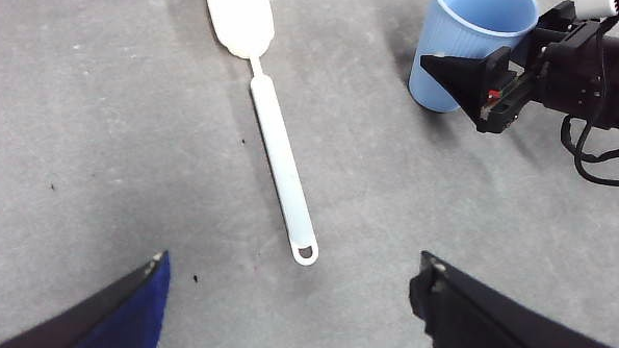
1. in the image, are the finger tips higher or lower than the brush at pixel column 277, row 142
In the image, the finger tips appear lower than the brush at pixel column 277, row 142.
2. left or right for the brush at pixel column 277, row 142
Left.
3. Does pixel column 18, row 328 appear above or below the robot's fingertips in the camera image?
In the camera image, pixel column 18, row 328 is below the robot's fingertips.
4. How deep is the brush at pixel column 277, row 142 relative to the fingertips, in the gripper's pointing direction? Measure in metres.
The brush at pixel column 277, row 142: 0.251 m.
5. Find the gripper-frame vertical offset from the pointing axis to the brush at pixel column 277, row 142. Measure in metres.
Move the gripper 0.038 m down.
